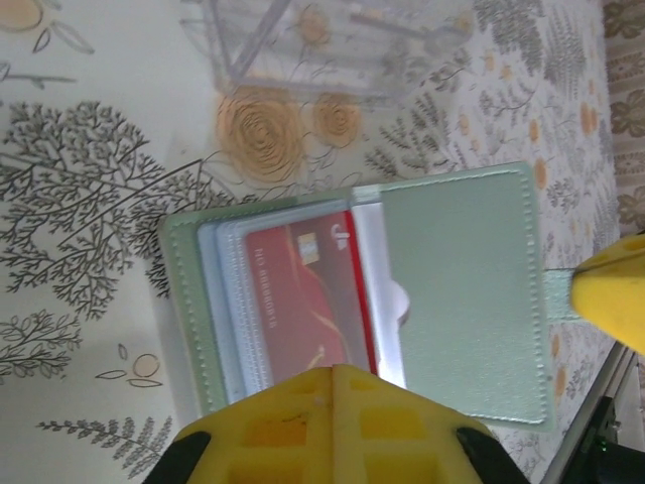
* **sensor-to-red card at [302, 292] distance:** 141 mm
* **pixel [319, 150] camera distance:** 170 mm
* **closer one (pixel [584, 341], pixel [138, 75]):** Pixel [138, 75]
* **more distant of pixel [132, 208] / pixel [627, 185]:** Pixel [627, 185]
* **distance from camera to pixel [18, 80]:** 99 mm
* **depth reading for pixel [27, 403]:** 99 mm
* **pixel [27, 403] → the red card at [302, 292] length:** 83 mm
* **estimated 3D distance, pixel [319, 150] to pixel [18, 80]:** 103 mm
